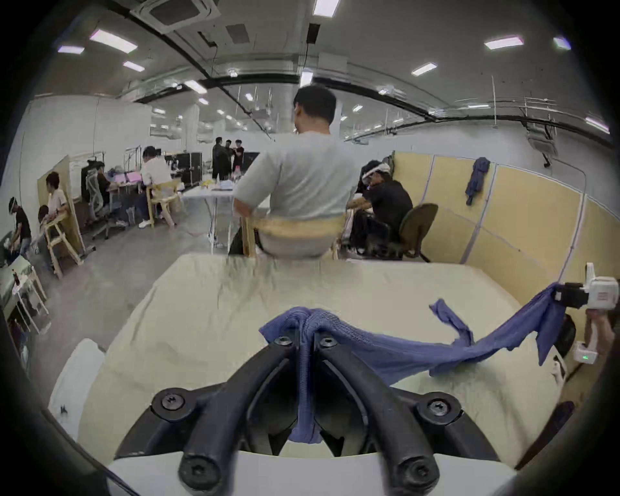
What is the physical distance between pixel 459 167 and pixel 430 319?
192.2 cm

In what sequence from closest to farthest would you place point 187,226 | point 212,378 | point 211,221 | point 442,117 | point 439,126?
point 212,378 < point 211,221 < point 187,226 < point 442,117 < point 439,126

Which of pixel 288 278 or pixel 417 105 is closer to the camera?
pixel 288 278

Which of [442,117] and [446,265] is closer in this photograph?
[446,265]

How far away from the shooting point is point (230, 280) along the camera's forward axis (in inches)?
26.76

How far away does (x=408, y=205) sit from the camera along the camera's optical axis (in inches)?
53.72

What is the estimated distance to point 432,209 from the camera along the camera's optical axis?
1279 mm

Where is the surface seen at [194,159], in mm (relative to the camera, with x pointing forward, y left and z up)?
(4828, 3840, 2980)

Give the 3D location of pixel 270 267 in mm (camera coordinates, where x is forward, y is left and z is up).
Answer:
(794, 176, -83)

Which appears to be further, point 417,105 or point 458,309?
point 417,105

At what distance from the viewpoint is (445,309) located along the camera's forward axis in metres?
0.613

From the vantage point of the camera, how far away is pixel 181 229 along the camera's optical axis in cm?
218.8

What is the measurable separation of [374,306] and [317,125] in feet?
2.426

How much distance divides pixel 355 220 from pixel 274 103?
699.0cm

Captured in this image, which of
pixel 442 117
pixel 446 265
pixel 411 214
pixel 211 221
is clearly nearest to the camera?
pixel 446 265

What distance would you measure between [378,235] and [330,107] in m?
1.210

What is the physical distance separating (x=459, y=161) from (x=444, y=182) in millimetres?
328

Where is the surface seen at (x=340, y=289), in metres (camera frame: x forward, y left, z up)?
(0.709, -0.120, -0.161)

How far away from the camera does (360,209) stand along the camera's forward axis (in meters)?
1.868

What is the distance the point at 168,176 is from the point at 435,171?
12.156ft

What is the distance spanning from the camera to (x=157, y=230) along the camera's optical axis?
6.889 ft

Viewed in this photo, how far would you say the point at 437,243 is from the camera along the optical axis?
186.3 cm

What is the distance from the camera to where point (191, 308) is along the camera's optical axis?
0.509 metres
